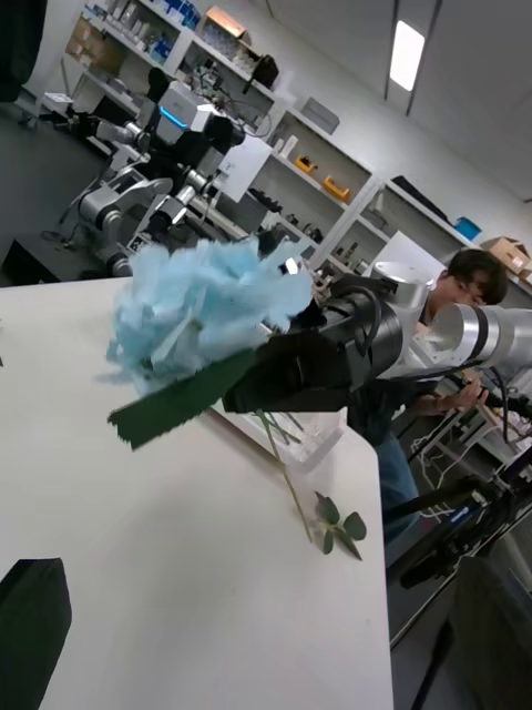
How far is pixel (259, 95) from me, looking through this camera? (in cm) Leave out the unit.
533.8
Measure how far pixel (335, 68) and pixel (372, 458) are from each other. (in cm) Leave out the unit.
555.7
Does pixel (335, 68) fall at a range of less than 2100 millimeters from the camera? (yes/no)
No.
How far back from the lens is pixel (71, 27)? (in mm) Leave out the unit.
5024
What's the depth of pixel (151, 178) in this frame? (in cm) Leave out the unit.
218.3
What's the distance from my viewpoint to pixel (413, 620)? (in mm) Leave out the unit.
1216
